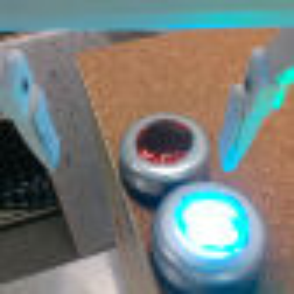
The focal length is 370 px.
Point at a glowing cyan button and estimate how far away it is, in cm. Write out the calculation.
Position in the image: (211, 225)
Edge pixels: (176, 225), (246, 225)
Apparent size = 246 - 176 = 70 px
Real size ~ 4.0 cm
Distance from the camera = focal length * real size / apparent size = 370 * 4.0 / 70 = 21.1 cm
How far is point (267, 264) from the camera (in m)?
0.240
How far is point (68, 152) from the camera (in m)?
1.287
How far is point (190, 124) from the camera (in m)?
0.278
